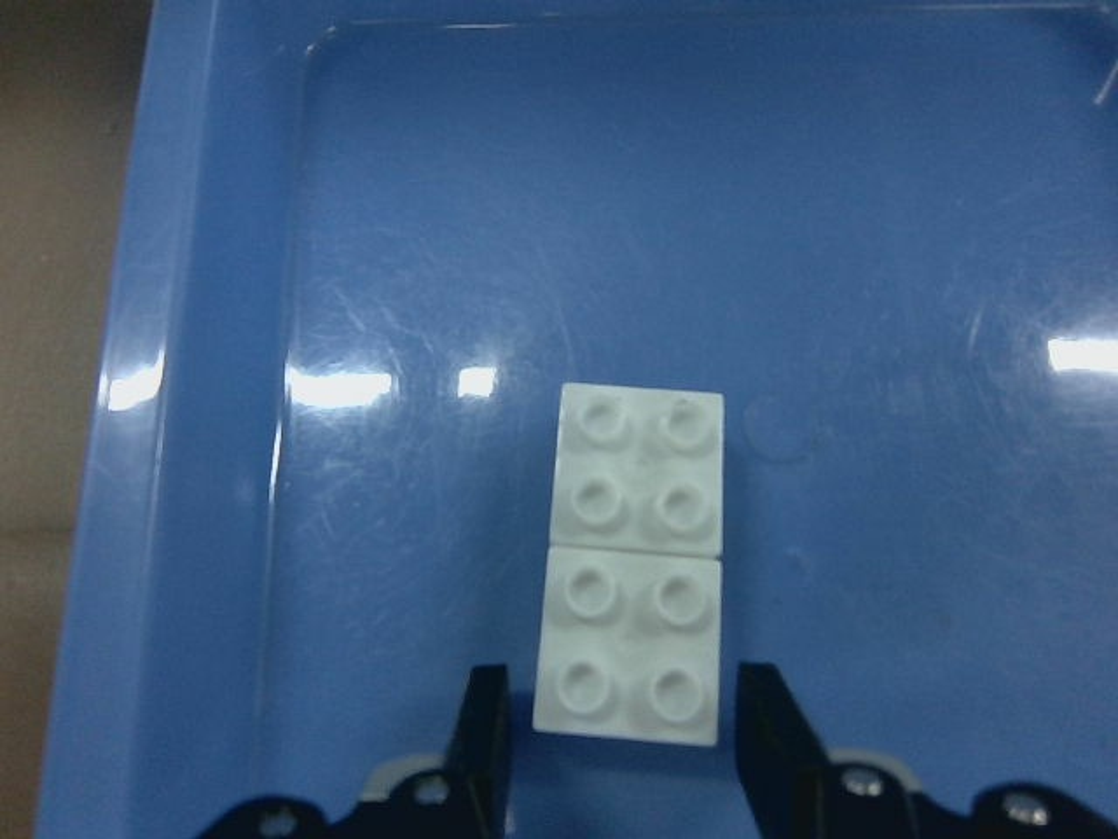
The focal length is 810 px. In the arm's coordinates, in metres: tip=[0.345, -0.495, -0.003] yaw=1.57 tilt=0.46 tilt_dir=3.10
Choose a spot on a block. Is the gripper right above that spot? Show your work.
Block: pixel (631, 630)
Spot straight below the gripper: (624, 717)
Offset right in the picture ~ 0.000 m
Offset up in the picture ~ 0.014 m
Picture right, in the arm's axes = (cos(yaw), sin(yaw)) = (cos(1.57), sin(1.57)) = (0.001, 1.000)
Picture up, in the arm's axes = (-sin(yaw), cos(yaw)) = (-1.000, 0.001)
Move = offset right * picture right + offset up * picture up = 0.000 * (0.001, 1.000) + 0.014 * (-1.000, 0.001) = (-0.014, 0.000) m
Target = tip + move = (0.345, -0.495) + (-0.014, 0.000) = (0.331, -0.495) m
Length of the move = sqrt((-0.014)**2 + 0.000**2) = 0.014 m
Lined up (within 0.02 m)? 0.014 < 0.02, so yes
